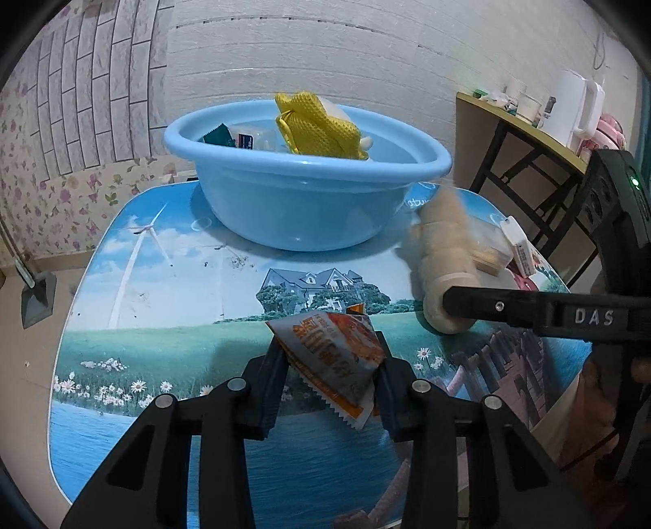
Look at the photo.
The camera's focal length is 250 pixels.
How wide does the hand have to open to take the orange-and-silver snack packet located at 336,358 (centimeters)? 3.5 cm.
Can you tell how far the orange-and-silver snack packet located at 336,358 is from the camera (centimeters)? 9.2 cm.
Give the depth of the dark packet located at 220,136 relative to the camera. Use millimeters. 190 mm.
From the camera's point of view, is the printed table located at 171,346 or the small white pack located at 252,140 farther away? The small white pack.
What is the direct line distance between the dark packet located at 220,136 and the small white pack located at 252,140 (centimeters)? 3.6 cm.
